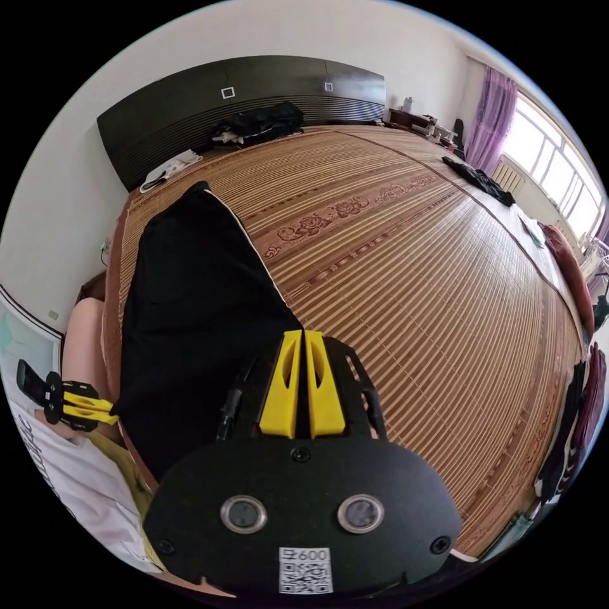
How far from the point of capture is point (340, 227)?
15.11 inches

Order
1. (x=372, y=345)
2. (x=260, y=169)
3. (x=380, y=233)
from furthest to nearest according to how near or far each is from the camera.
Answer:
(x=260, y=169), (x=380, y=233), (x=372, y=345)

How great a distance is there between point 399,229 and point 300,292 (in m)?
0.307

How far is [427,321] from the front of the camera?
283 mm

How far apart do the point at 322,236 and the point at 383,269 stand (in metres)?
0.149

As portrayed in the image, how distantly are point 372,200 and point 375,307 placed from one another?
0.352 meters

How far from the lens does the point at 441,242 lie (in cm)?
36.7

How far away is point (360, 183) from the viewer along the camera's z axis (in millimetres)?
479

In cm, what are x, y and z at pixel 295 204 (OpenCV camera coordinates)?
(-2.5, -29.2, 42.9)

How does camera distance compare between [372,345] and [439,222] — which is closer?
[372,345]

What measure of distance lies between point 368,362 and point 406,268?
218mm

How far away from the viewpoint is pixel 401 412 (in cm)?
22.5

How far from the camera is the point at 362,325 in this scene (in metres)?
0.286

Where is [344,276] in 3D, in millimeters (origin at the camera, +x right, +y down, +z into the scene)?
(74, -70, 326)

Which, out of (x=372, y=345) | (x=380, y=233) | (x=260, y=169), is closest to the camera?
(x=372, y=345)

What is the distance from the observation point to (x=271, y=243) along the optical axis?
368 millimetres

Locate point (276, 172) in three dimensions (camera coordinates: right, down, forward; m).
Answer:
(-0.101, -0.513, 0.528)

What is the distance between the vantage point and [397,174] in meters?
0.518

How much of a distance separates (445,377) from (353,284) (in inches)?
9.38

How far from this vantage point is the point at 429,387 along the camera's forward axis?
9.32 inches

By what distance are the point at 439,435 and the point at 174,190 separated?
1.117 metres

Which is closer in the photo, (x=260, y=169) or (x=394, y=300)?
(x=394, y=300)

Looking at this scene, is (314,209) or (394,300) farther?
(314,209)
